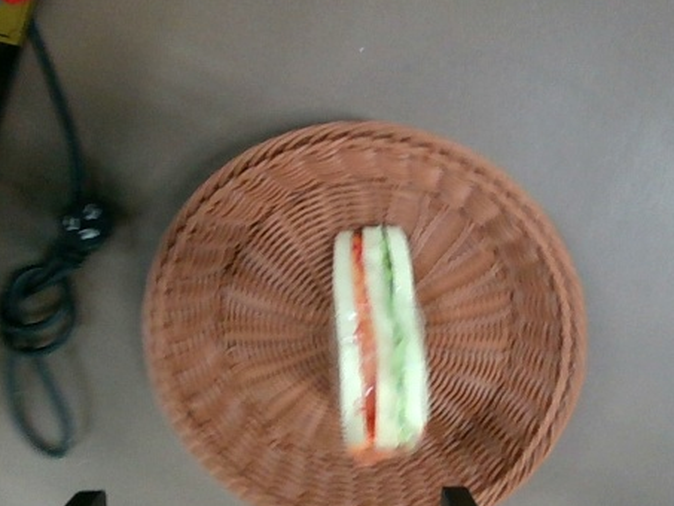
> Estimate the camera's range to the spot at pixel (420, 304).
~406 millimetres.
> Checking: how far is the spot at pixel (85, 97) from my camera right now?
~420 millimetres.
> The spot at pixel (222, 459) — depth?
~417 millimetres.
